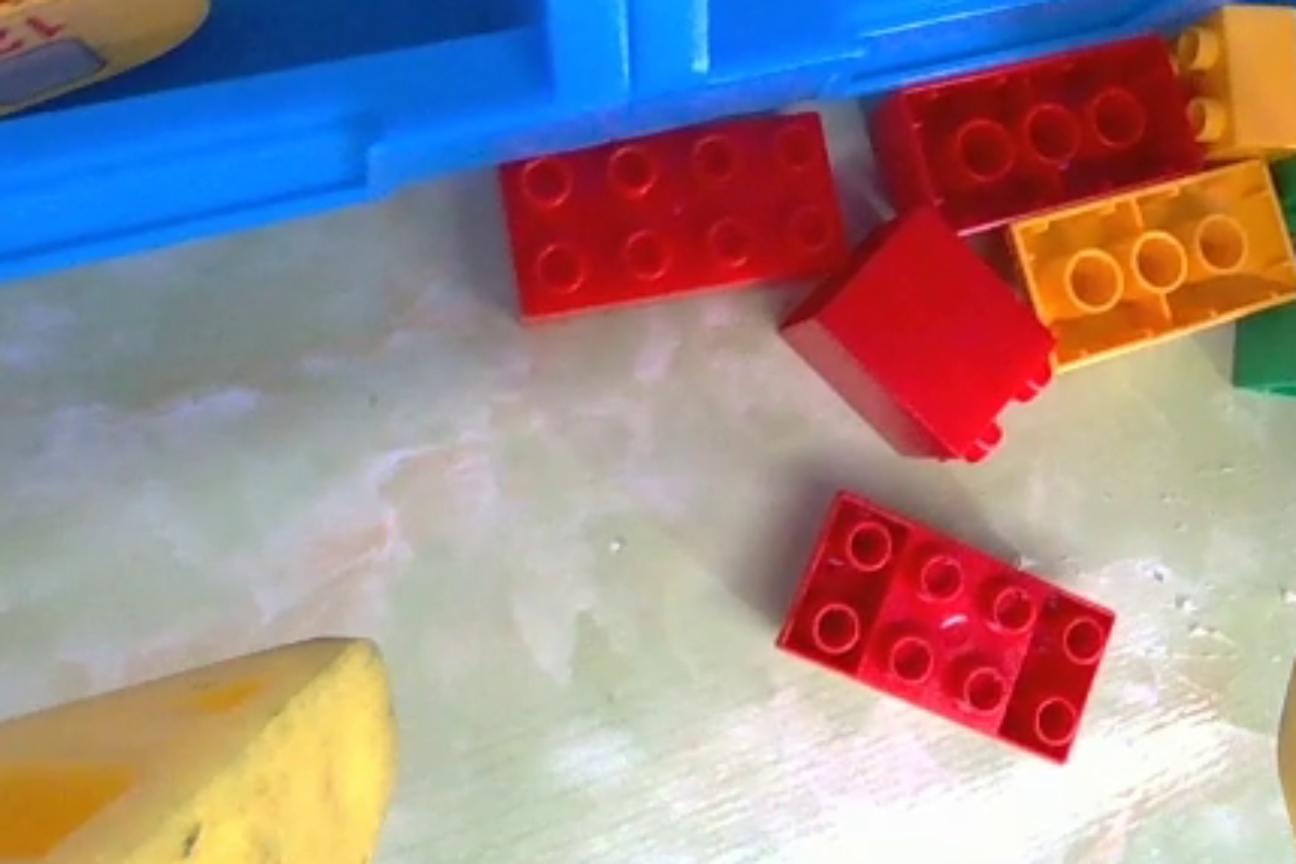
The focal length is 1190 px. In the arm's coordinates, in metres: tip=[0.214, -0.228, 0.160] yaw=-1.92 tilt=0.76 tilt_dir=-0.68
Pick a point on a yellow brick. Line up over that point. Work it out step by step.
Yellow brick: at (1240, 58)
Where the gripper would land: (620, 544)
Error right in the image: about 0.122 m
Error up in the image: about 0.102 m
Image right, in the arm's axes = (cos(yaw), sin(yaw)) = (cos(-1.92), sin(-1.92)) = (-0.342, -0.940)
Image up, in the arm's axes = (-sin(yaw), cos(yaw)) = (0.940, -0.342)
Move = error right * image right + error up * image up = 0.122 * (-0.342, -0.940) + 0.102 * (0.940, -0.342) = (0.054, -0.150) m
Target = tip + move = (0.214, -0.228) + (0.054, -0.150) = (0.268, -0.378) m
Length of the move = sqrt(0.054^2 + (-0.150)^2) = 0.159 m
Lined up already (within 0.02 m)? 0.159 >= 0.02, so no
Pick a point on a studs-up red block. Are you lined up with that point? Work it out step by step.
Studs-up red block: at (931, 620)
Where the gripper would land: (620, 544)
Error right in the image: about 0.058 m
Error up in the image: about -0.014 m
Image right, in the arm's axes = (cos(yaw), sin(yaw)) = (cos(-1.92), sin(-1.92)) = (-0.342, -0.940)
Image up, in the arm's axes = (-sin(yaw), cos(yaw)) = (0.940, -0.342)
Move = error right * image right + error up * image up = 0.058 * (-0.342, -0.940) + (-0.014) * (0.940, -0.342) = (-0.033, -0.050) m
Target = tip + move = (0.214, -0.228) + (-0.033, -0.050) = (0.181, -0.278) m
Length of the move = sqrt((-0.033)^2 + (-0.050)^2) = 0.060 m
Lined up (within 0.02 m)? 0.060 >= 0.02, so no
